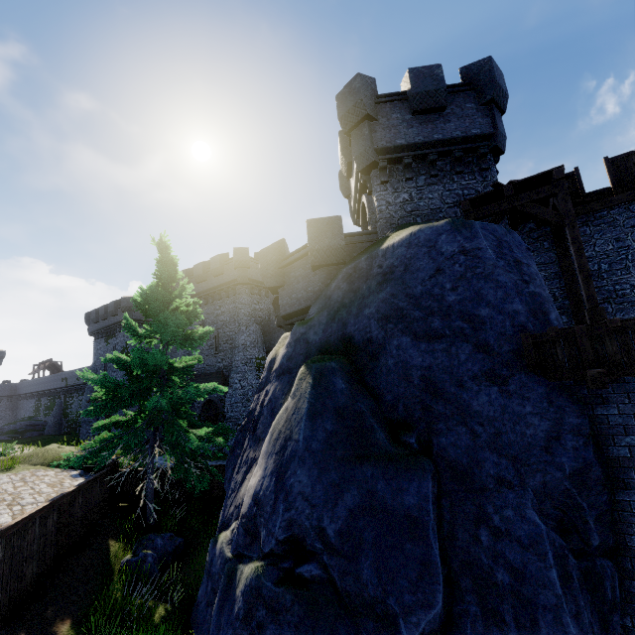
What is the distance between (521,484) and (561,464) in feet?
2.72

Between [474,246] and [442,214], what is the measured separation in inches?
186

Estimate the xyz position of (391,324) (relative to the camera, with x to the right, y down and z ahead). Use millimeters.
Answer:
(1964, 198, 8438)

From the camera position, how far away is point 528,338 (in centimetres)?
674

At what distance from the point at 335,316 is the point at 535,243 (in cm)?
924

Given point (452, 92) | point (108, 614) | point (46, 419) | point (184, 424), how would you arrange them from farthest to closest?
point (46, 419) > point (452, 92) > point (184, 424) > point (108, 614)

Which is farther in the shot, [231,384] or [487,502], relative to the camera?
[231,384]

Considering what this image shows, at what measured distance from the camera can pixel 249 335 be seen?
2723 centimetres

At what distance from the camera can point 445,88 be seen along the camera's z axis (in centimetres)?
1251

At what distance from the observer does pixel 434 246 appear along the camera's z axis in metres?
8.91

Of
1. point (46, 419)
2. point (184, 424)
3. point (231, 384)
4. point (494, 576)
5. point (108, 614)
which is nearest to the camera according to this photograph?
point (494, 576)

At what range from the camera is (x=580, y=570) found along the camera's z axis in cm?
541

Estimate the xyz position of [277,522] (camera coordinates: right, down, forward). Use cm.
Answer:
(-76, 386, 598)

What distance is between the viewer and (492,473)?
19.3ft

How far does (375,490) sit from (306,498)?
132 centimetres

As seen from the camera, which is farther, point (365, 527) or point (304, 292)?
point (304, 292)

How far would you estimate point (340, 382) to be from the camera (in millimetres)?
7477

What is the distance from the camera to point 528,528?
5.39m

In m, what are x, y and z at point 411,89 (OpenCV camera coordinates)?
(3.73, -9.05, 12.62)

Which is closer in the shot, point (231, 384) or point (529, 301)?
point (529, 301)

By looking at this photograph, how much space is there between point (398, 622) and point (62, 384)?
67.9 metres

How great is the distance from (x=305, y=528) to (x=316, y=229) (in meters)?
9.50

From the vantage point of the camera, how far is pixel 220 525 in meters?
8.73
